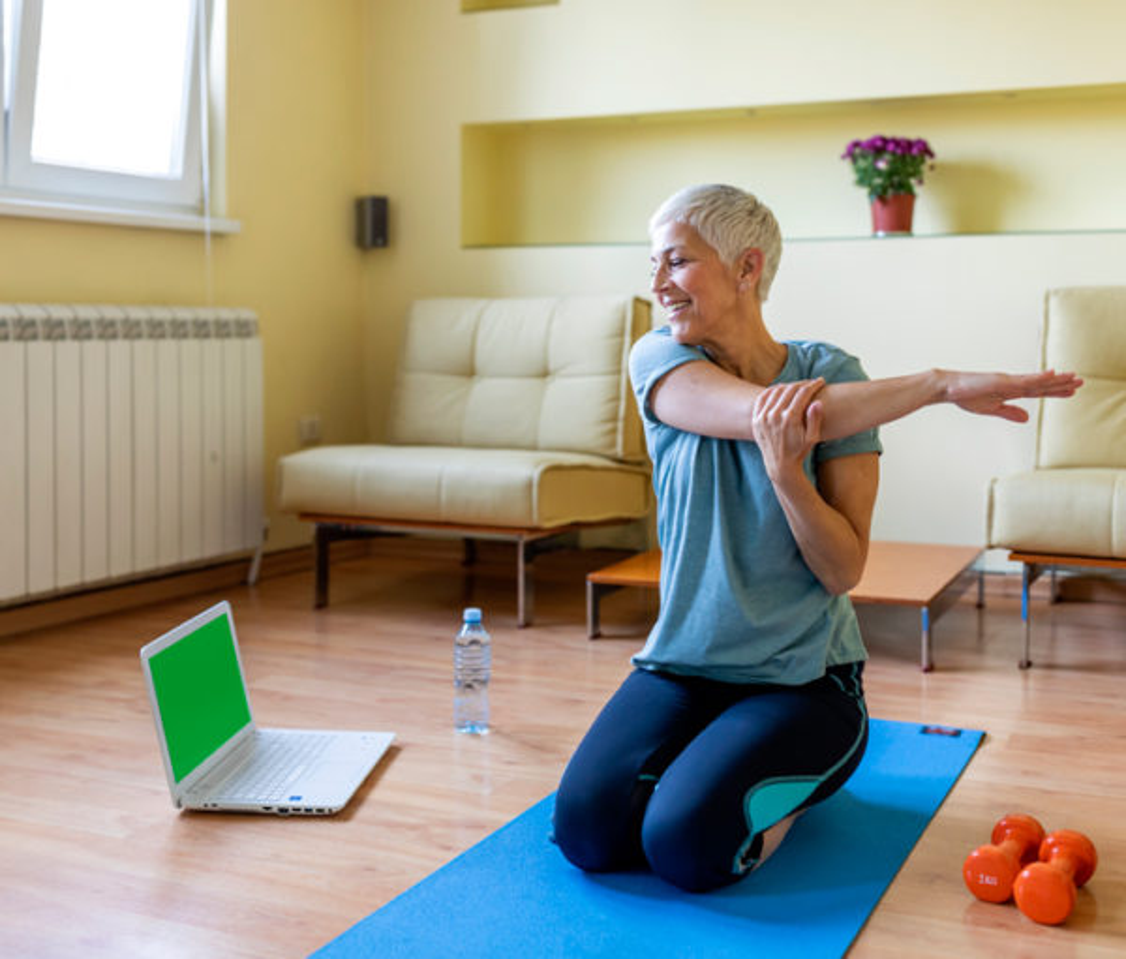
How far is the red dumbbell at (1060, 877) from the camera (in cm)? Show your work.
Edge pixels: (1079, 832), (1030, 920)
Physical size: about 13.1 cm
Size in pixels = sqrt((1079 - 1030)^2 + (920 - 832)^2) = 101 px
Focal length: about 1400 px
Depth = focal length * physical size / size in pixels = 1400 * 13.1 / 101 = 181.6 cm
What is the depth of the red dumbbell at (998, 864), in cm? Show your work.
Edge pixels: (1028, 814), (976, 899)
Physical size: about 13.3 cm
Size in pixels = sqrt((1028 - 976)^2 + (899 - 814)^2) = 100 px
Depth = focal length * physical size / size in pixels = 1400 * 13.3 / 100 = 186.2 cm
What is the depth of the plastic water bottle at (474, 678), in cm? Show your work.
Edge pixels: (472, 607), (472, 733)
Physical size: about 25.0 cm
Size in pixels = 733 - 607 = 126 px
Depth = focal length * physical size / size in pixels = 1400 * 25.0 / 126 = 277.8 cm
